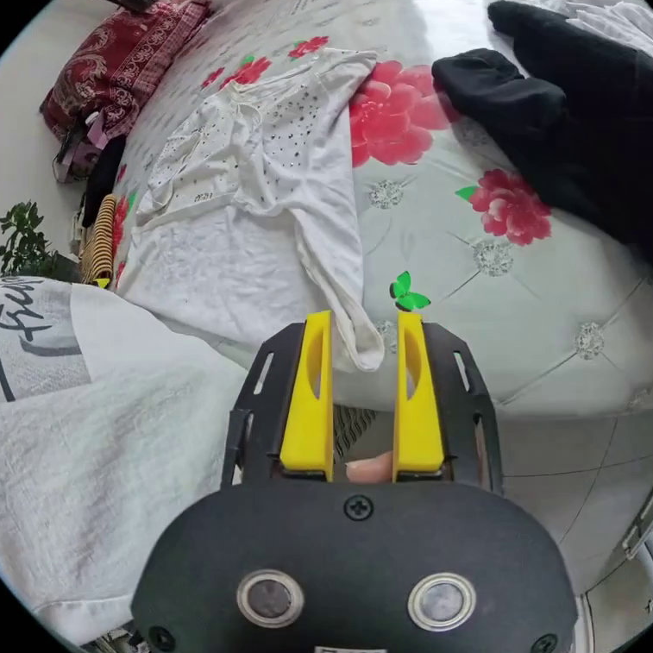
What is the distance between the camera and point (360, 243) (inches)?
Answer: about 8.1 inches
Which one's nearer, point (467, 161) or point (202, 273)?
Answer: point (467, 161)
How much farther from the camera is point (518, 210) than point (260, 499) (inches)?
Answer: about 3.9 inches
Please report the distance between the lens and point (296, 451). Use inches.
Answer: about 2.5 inches
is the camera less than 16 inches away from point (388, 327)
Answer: yes
